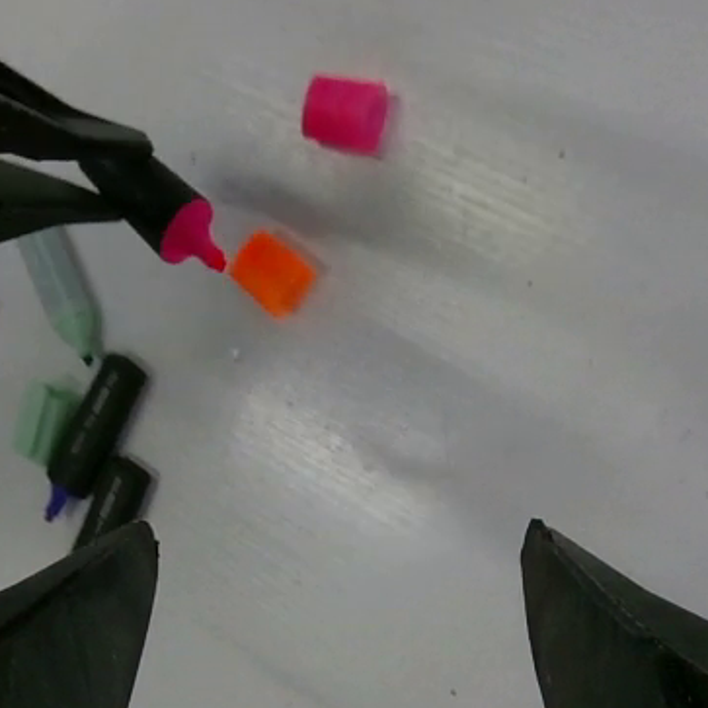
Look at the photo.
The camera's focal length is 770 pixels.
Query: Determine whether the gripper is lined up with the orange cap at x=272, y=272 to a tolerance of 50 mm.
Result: no
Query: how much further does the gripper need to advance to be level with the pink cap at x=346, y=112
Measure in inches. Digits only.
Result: 8.5
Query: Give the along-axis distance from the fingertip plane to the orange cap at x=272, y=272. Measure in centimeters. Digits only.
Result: 18.2
